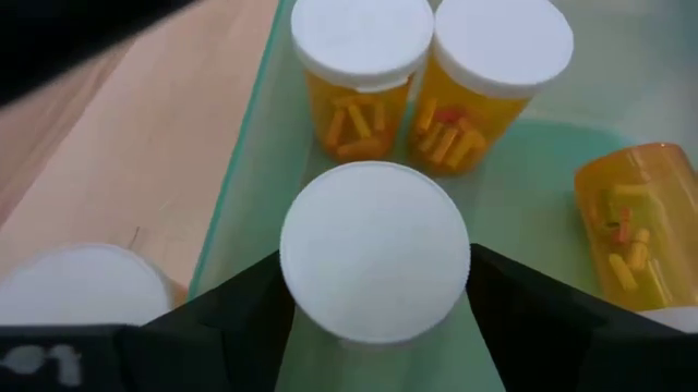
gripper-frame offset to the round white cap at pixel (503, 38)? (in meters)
Right by 0.041m, up by 0.066m and forward by 0.035m.
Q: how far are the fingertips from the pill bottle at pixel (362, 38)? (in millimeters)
71mm.
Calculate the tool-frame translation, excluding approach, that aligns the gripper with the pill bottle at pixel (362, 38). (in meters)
Left by 0.007m and up by 0.065m.
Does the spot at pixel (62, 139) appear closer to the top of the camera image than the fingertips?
Yes.
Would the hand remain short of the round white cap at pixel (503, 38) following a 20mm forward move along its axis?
Yes.
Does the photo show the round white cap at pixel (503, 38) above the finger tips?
Yes.
